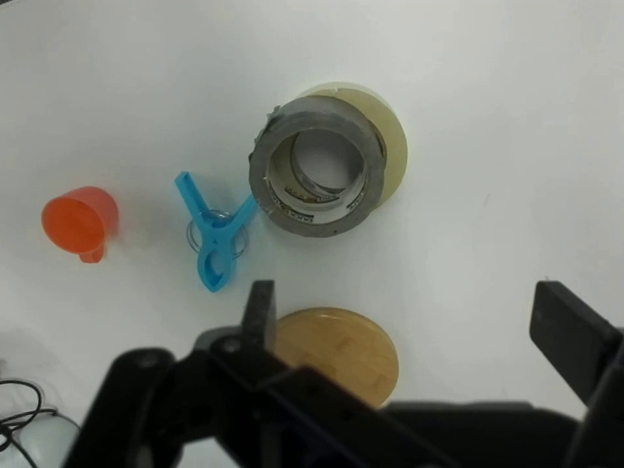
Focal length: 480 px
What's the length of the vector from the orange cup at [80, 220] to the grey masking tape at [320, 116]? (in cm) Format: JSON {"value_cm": 24.1}
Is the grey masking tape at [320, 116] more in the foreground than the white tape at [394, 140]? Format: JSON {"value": true}
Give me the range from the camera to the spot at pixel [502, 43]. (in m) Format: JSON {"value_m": 0.371}
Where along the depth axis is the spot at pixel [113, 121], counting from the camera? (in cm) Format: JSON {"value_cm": 41.4}
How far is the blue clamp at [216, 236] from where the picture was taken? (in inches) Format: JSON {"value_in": 17.6}
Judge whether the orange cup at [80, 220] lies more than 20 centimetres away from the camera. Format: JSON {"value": true}
